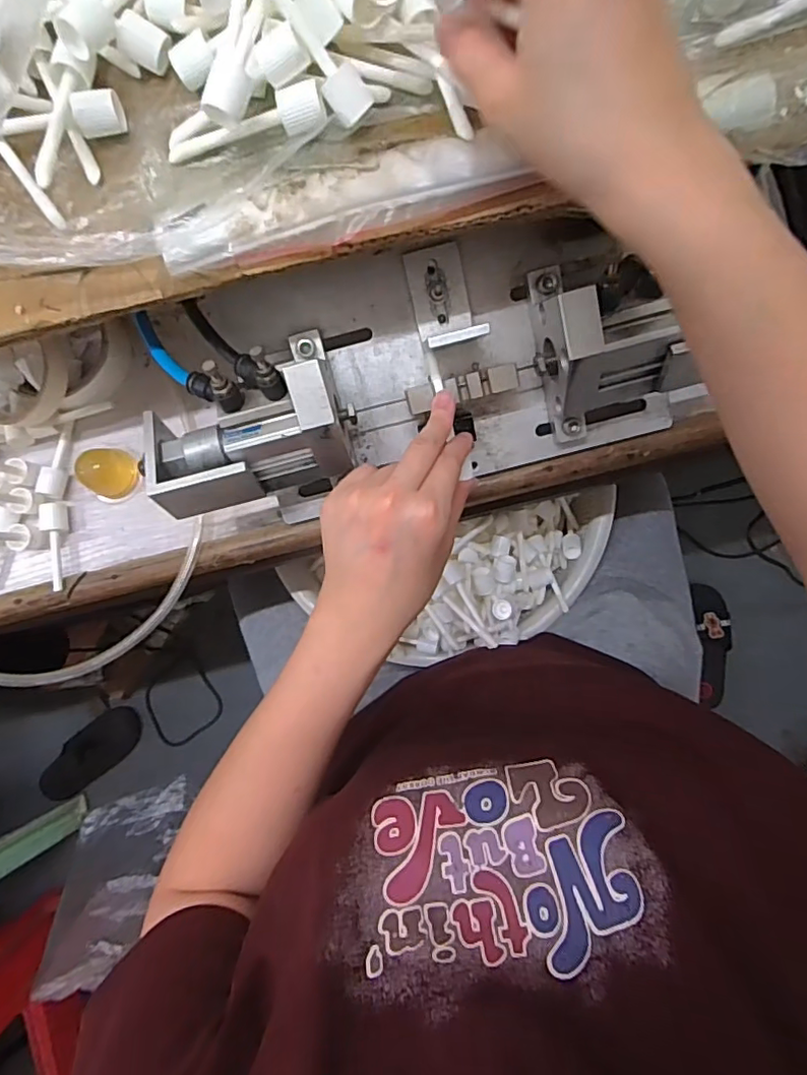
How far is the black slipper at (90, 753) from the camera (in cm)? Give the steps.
Edges: (41, 792), (139, 715)
Actual span parallel to the image plane ≈ 24.3 cm
Span in pixels = √((139 − 41)² + (792 − 715)²) = 125 px
Focal length ≈ 570 px
Depth = focal length × actual span / span in pixels = 570 × 24.3 / 125 = 110.8 cm
